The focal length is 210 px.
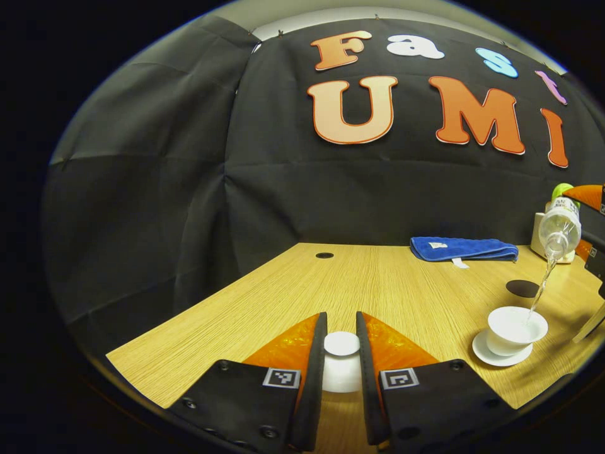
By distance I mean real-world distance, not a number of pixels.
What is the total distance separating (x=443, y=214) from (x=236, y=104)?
0.908 metres

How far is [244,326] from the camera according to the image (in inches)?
10.46

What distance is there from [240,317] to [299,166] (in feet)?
1.962

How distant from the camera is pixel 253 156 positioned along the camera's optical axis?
27.47 inches

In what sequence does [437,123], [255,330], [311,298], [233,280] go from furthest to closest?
[233,280] → [437,123] → [311,298] → [255,330]

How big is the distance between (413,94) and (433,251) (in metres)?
0.613

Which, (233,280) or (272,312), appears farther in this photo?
(233,280)

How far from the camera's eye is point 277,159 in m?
0.704

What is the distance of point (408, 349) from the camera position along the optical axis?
0.082 meters

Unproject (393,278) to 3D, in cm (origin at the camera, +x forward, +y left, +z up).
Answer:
(42.2, -20.9, -13.8)

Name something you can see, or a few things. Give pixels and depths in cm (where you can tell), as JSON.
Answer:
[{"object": "coaster", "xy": [521, 289]}, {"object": "folded blue towel", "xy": [464, 248], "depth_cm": 47.7}, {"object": "water bottle", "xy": [559, 227]}, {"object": "wooden table", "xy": [314, 290], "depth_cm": 39.6}, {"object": "white teacup lid", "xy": [342, 345], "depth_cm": 9.9}]

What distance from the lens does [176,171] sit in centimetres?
50.1

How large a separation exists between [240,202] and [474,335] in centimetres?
79.5

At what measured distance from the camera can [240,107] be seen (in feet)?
2.112

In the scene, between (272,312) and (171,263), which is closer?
(272,312)

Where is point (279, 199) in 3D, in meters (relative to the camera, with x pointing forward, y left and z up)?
(0.741, 0.087, 0.115)

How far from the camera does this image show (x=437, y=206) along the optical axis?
55.9 cm

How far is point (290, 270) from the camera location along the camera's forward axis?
51.6cm
